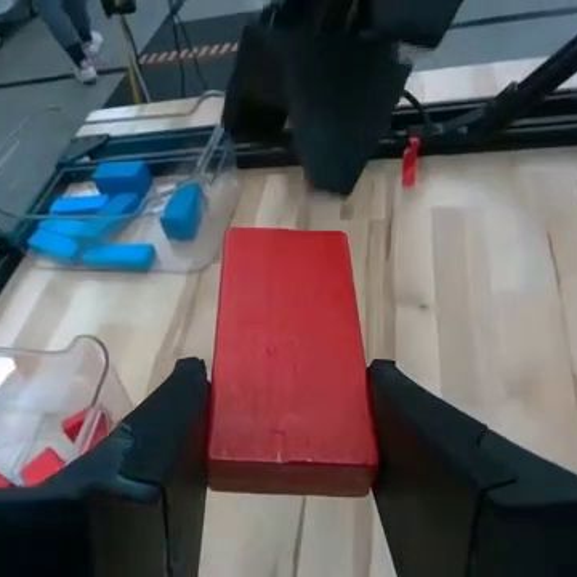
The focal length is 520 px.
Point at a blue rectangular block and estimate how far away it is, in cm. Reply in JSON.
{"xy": [121, 177], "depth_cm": 60.6}
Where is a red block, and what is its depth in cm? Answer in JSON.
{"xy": [292, 439], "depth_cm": 8.9}
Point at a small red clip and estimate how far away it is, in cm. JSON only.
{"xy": [409, 161], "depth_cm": 54.5}
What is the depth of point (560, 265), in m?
0.42
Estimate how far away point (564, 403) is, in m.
0.35
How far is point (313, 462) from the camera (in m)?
0.09
